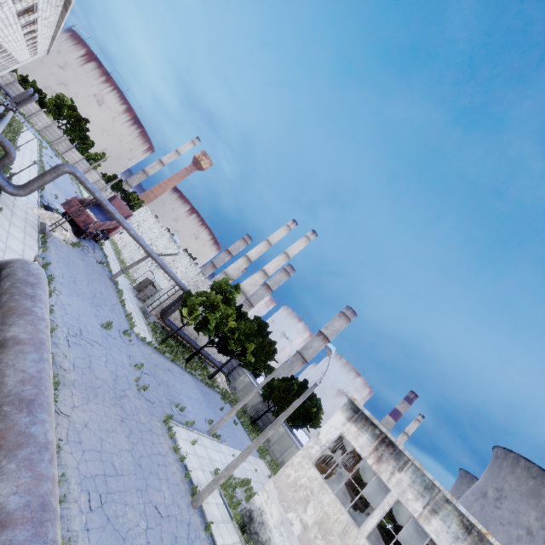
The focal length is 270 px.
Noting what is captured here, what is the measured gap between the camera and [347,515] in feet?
48.6

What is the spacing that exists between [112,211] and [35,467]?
24.9m

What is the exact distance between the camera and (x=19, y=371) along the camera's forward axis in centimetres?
278

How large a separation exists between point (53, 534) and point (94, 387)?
1419cm

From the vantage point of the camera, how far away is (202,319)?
93.4 ft

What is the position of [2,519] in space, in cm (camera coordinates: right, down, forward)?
(-182, 166, 184)

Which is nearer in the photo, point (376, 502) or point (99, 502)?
point (99, 502)

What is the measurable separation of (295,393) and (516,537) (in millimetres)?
77637

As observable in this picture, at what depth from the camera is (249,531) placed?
15688 millimetres

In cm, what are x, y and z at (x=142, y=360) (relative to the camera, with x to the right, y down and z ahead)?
(-1000, 679, 2098)

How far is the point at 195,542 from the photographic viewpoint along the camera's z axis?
11867 mm

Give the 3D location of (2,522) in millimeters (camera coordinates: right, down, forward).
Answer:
(-1804, 1673, 1824)

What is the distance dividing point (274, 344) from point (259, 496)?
1968cm

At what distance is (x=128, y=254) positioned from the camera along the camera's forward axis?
41.9m

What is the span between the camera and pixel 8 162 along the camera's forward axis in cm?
1877

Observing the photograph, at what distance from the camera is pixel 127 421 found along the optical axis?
13.8 meters

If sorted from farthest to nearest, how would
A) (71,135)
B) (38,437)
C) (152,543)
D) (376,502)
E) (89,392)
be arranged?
(71,135)
(376,502)
(89,392)
(152,543)
(38,437)

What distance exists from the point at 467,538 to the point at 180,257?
3552cm

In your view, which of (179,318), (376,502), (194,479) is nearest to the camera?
(194,479)

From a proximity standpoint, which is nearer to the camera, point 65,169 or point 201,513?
point 201,513

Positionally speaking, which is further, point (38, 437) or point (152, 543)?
point (152, 543)

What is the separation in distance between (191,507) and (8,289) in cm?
1479

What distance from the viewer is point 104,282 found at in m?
26.4
